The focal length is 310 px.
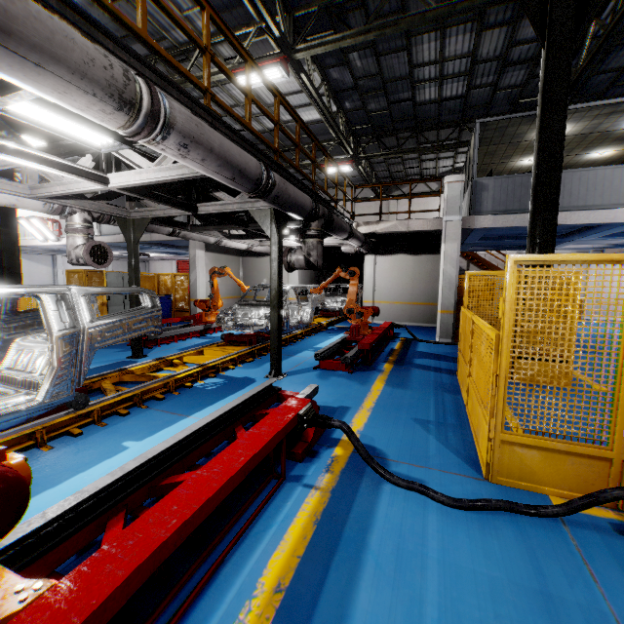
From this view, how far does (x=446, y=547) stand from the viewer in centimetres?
235

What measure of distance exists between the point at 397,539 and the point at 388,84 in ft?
44.9

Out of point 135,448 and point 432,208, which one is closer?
point 135,448

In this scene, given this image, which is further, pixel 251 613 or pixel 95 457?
pixel 95 457

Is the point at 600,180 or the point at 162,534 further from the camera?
the point at 600,180

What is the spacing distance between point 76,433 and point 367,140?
55.4ft

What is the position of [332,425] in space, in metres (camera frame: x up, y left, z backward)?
(-1.18, -0.22, -3.24)

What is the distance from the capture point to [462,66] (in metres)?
10.4

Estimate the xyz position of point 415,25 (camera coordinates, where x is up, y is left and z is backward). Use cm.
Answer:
(675, -245, -736)

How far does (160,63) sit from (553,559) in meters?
14.1

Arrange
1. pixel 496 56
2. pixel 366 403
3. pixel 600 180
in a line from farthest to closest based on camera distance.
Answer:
1. pixel 496 56
2. pixel 600 180
3. pixel 366 403

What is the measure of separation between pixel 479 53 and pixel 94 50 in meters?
11.9

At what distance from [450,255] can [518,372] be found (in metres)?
4.89

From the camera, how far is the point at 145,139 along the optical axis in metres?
2.88

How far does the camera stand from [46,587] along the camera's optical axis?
1503mm

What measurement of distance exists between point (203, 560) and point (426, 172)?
74.4 feet

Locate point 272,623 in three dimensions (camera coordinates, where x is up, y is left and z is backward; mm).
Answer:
(-1802, 228, -1805)

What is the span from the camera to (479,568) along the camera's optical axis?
2.17 meters

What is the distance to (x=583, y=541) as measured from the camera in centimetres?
242

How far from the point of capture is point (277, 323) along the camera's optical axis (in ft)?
20.4

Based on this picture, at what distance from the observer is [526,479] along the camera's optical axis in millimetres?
3020

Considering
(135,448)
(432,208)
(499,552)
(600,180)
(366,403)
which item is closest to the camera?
(499,552)

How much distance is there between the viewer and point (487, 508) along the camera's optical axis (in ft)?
8.89
